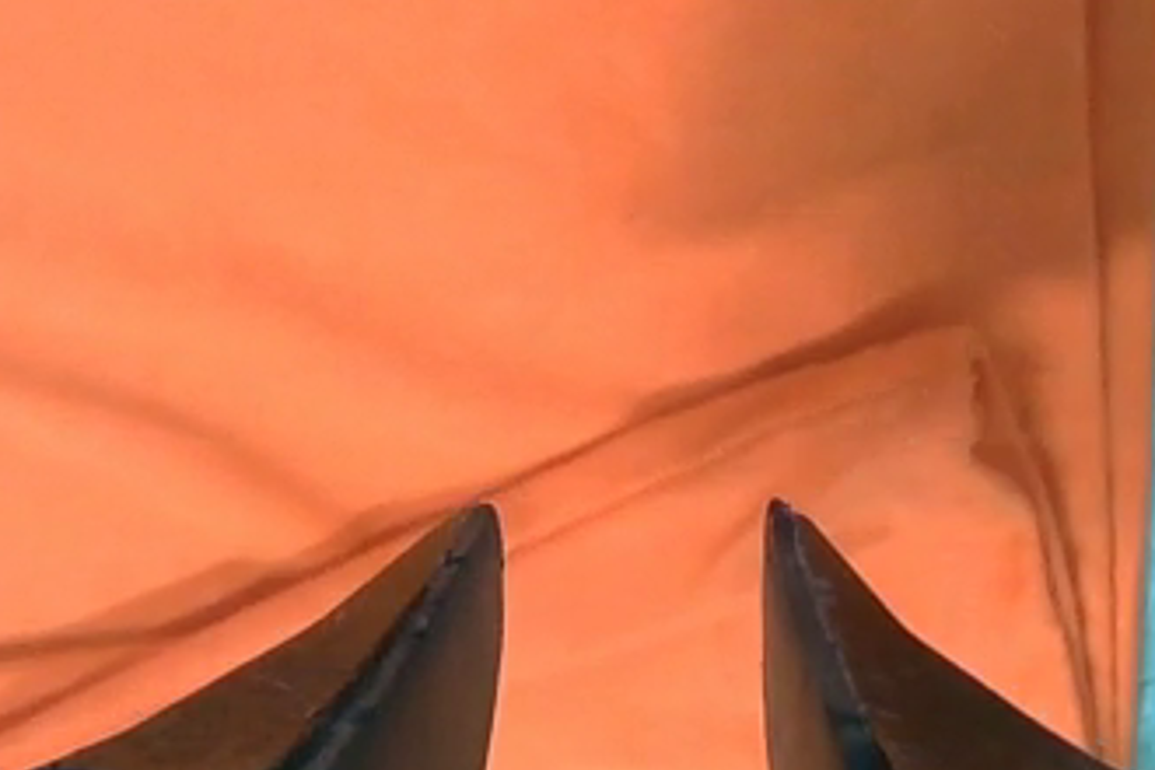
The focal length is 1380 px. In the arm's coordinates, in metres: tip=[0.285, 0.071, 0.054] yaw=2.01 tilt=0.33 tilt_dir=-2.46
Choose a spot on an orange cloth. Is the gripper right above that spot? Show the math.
Orange cloth: at (222, 57)
Going straight down, the gripper lands at: (665, 346)
Error right in the picture ≈ -0.053 m
Error up in the picture ≈ 0.040 m
Picture right, in the arm's axes = (cos(yaw), sin(yaw)) = (cos(2.01), sin(2.01)) = (-0.425, 0.905)
Picture up, in the arm's axes = (-sin(yaw), cos(yaw)) = (-0.905, -0.425)
Move = error right × picture right + error up × picture up = -0.053 × (-0.425, 0.905) + 0.040 × (-0.905, -0.425) = (-0.014, -0.065) m
Target = tip + move = (0.285, 0.071) + (-0.014, -0.065) = (0.271, 0.006) m
Distance to move = √((-0.014)² + (-0.065)²) = 0.066 m
Lined up (within 0.02 m)? 0.066 ≥ 0.02, so no
